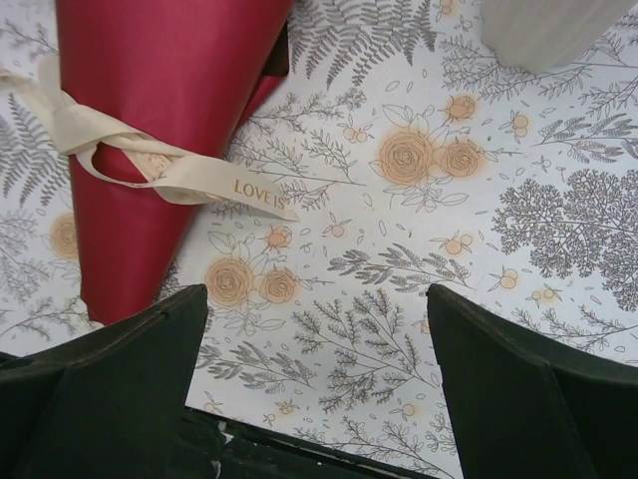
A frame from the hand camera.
what's the real distance the spot at <4, 124> to the spot at <102, 310>
20 cm
what's the real distance the spot at <547, 17> to the spot at <489, 184>
11 cm
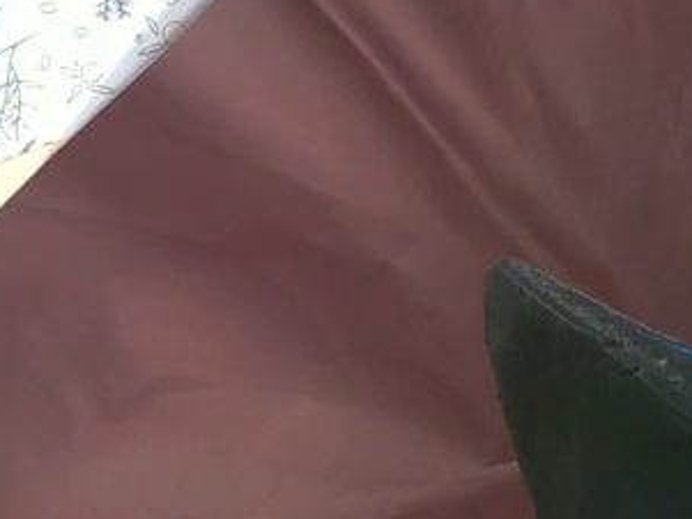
what's the real distance the spot at <637, 382> to the spot at <240, 377>
29 cm
what's the real distance the spot at <419, 467> to the spot at <380, 458>
2 cm
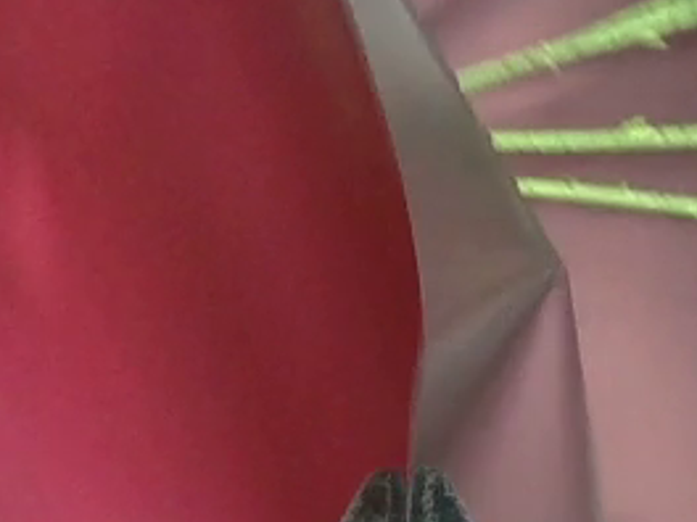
what's the real distance the spot at <125, 257> to the spot at <96, 270>
1 cm
what's the real distance the spot at <249, 409> to the spot at <658, 481>
15 cm
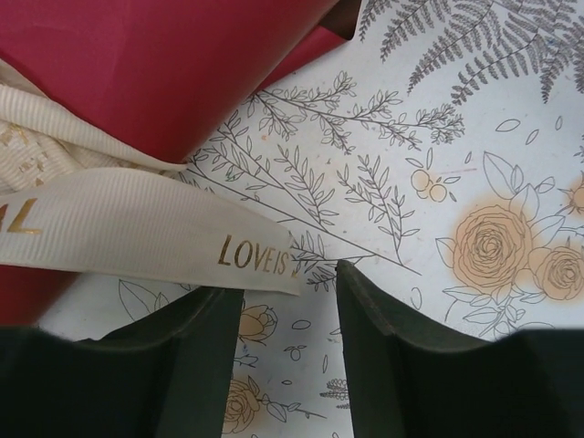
what's the real distance the spot at <14, 81> to the spot at <307, 71>
10 cm
what's the real distance the spot at <107, 137> to the spot at <347, 76>
10 cm
